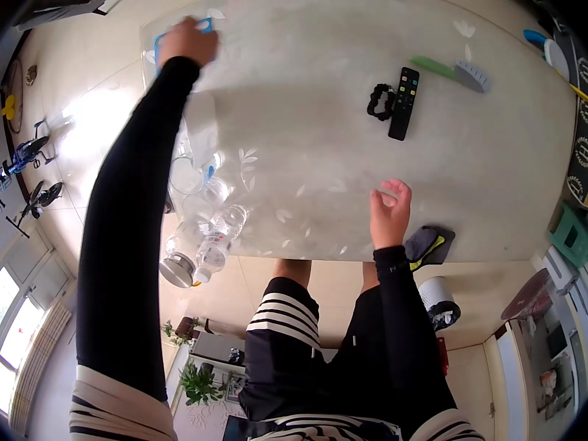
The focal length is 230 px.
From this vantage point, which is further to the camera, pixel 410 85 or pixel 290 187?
pixel 290 187

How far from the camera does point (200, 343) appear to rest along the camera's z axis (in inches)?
60.73

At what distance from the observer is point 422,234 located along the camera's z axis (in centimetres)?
49.9

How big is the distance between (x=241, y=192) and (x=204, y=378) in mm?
1524

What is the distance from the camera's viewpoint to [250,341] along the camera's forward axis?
508mm

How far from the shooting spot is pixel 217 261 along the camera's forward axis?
46.1cm

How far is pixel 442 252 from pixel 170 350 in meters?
2.191

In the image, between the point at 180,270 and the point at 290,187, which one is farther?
the point at 290,187

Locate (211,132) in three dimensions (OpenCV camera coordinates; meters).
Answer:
(-0.170, -0.186, 0.423)

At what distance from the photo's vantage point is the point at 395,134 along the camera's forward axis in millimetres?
398

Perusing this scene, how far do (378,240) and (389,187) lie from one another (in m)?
0.120

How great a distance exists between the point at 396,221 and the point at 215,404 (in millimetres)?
1944

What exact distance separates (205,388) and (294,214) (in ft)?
5.195

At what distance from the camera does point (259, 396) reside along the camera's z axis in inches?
15.33

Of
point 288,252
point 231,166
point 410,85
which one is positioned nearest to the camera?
point 410,85

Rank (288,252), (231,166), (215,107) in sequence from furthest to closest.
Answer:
(288,252) > (231,166) > (215,107)

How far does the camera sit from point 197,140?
14.30 inches

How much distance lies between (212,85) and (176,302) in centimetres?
201.4

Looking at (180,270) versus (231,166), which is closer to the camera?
(180,270)

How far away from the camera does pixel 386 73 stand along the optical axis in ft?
1.110

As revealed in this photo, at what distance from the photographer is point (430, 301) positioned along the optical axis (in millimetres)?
1008

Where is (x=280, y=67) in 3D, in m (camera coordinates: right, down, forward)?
(-0.024, -0.298, 0.367)

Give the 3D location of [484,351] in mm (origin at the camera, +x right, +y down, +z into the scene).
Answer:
(2052, 1352, 1427)
